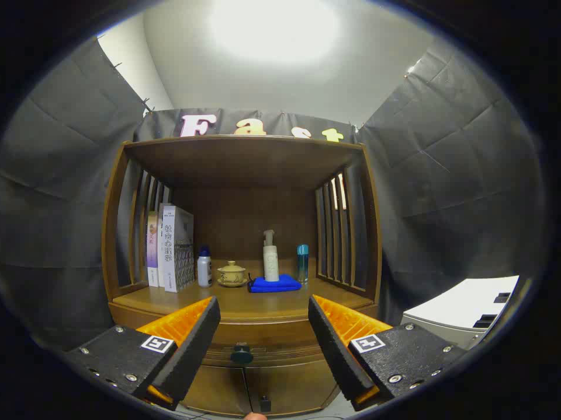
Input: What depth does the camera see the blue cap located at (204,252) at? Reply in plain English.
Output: The camera is separated from the blue cap located at (204,252) by 19.0 inches.
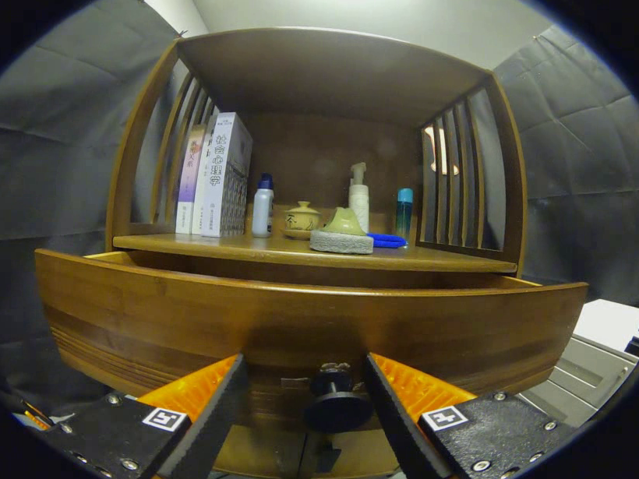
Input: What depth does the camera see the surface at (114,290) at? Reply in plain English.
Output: The camera is separated from the surface at (114,290) by 5.1 inches.
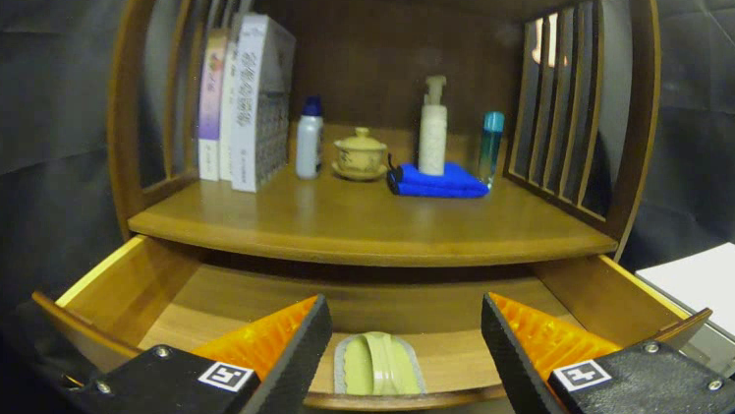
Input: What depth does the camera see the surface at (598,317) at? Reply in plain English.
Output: The camera is separated from the surface at (598,317) by 10.6 inches.
